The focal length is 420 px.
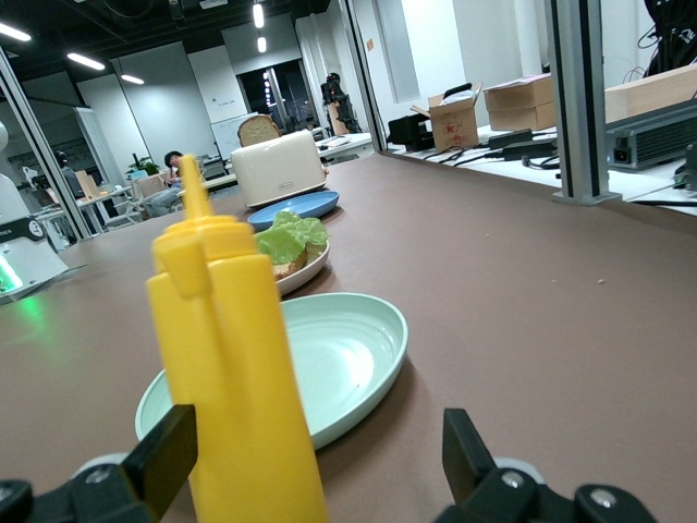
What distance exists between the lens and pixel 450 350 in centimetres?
30.6

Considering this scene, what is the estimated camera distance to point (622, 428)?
20.5cm

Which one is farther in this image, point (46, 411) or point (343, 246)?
point (343, 246)

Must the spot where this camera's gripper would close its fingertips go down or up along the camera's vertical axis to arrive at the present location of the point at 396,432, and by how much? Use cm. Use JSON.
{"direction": "down", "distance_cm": 3.8}

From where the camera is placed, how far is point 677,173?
1.696 ft

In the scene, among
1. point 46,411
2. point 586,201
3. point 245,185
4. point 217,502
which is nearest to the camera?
point 217,502

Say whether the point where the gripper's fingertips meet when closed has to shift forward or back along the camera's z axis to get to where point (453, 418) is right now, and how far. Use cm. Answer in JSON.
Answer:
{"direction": "back", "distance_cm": 2.8}

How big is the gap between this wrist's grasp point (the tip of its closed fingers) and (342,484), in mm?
77

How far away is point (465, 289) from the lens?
15.32 inches

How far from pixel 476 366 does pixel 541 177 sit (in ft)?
1.726

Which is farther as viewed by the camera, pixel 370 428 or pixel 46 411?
pixel 46 411

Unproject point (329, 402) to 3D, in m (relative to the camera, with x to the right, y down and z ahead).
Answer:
(-0.014, 0.090, 0.272)

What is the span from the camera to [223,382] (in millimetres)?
145

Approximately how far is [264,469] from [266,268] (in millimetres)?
71

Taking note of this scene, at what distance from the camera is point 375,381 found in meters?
0.278

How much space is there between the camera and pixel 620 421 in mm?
210

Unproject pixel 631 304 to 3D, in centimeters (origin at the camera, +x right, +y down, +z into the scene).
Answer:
(20.1, 2.9, 30.0)

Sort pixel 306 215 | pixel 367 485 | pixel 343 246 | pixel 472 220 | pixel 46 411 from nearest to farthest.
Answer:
pixel 367 485
pixel 46 411
pixel 472 220
pixel 343 246
pixel 306 215

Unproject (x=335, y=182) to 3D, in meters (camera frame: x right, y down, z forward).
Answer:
(-0.044, -0.235, 1.225)

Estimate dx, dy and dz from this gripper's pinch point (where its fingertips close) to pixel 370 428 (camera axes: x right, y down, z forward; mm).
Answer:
(22, 39, 86)

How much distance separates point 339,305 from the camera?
380mm

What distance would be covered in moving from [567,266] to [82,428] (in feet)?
1.421

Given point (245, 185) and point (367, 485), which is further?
point (245, 185)

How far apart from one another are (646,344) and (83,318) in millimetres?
675

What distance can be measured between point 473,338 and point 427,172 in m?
0.739

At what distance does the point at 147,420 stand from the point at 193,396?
166 mm

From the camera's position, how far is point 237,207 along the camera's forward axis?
4.078ft
